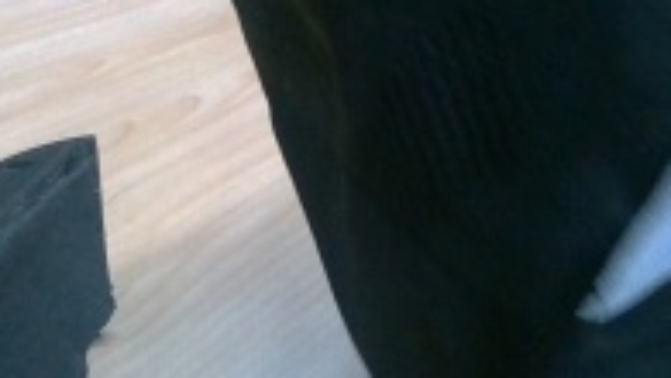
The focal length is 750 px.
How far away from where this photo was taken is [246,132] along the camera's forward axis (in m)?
0.39

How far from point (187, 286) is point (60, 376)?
0.22m

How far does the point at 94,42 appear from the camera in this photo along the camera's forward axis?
44.9 centimetres

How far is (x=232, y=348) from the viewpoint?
283 mm

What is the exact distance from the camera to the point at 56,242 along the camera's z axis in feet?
0.28

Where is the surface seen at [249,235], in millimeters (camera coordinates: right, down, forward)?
(-38, 20, 331)

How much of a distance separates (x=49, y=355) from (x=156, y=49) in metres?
0.39

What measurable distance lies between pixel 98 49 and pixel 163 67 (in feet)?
0.14

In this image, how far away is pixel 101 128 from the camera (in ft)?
1.25

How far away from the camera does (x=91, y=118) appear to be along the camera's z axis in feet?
1.27

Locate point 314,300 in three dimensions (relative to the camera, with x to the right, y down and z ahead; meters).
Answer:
(-0.009, 0.045, 0.305)

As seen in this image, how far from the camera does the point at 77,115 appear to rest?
38.8 centimetres

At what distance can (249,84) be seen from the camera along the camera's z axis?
42.9cm

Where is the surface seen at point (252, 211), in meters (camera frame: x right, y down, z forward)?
(-0.038, 0.010, 0.345)

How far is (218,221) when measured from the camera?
1.105 feet
